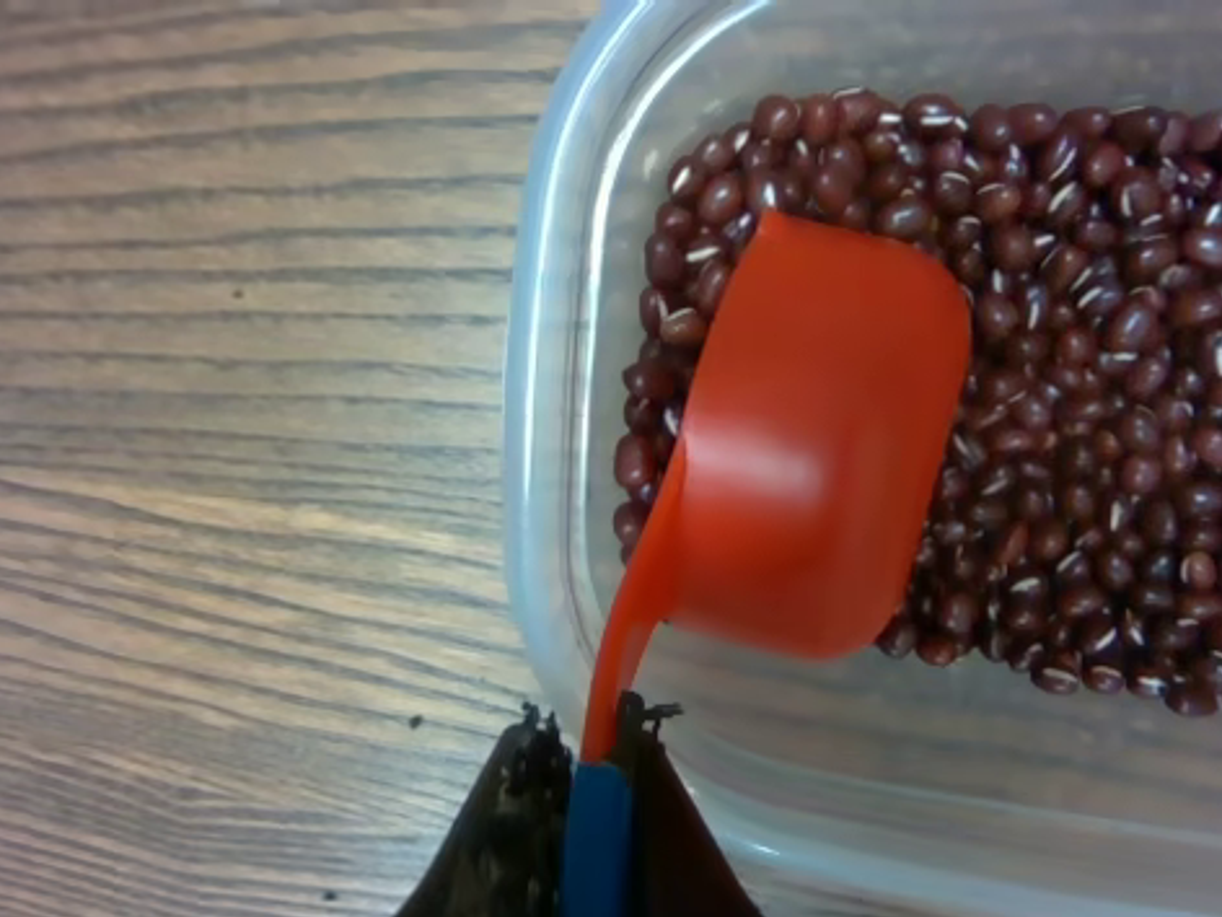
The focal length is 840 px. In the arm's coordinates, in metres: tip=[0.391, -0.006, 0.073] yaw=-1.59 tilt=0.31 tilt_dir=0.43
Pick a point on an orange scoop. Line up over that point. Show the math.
Orange scoop: pixel (775, 553)
Where the gripper would land: (658, 575)
Gap right in the picture ≈ 0.020 m
Gap up in the picture ≈ 0.018 m
Picture right, in the arm's axes = (cos(yaw), sin(yaw)) = (cos(-1.59), sin(-1.59)) = (-0.019, -1.000)
Picture up, in the arm's axes = (-sin(yaw), cos(yaw)) = (1.000, -0.019)
Move = gap right × picture right + gap up × picture up = 0.020 × (-0.019, -1.000) + 0.018 × (1.000, -0.019) = (0.018, -0.020) m
New position = tip + move = (0.391, -0.006) + (0.018, -0.020) = (0.409, -0.026) m
Distance to move = √(0.018² + (-0.020)²) = 0.027 m
Already lined up (within 0.02 m)? 0.027 ≥ 0.02, so no
